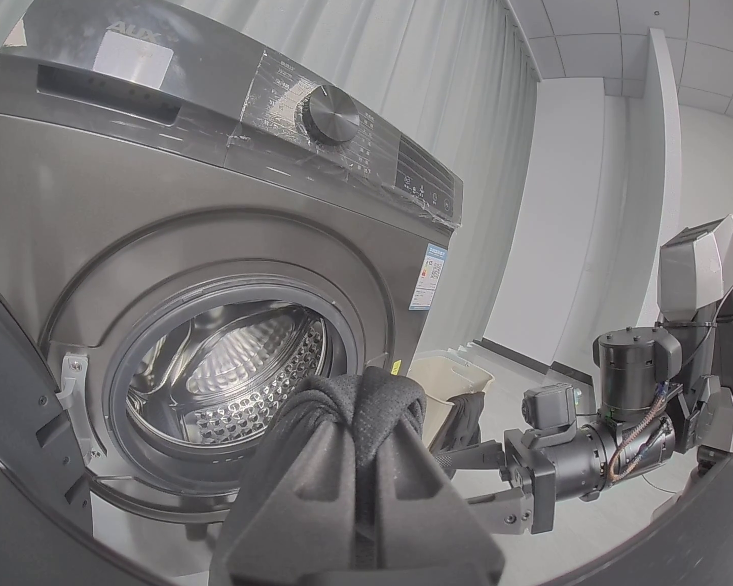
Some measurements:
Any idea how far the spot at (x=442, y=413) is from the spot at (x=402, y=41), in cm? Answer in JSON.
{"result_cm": 140.6}
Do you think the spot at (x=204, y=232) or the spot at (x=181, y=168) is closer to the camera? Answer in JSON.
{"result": "spot at (x=181, y=168)"}
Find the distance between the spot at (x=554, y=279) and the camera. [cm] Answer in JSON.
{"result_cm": 208.6}
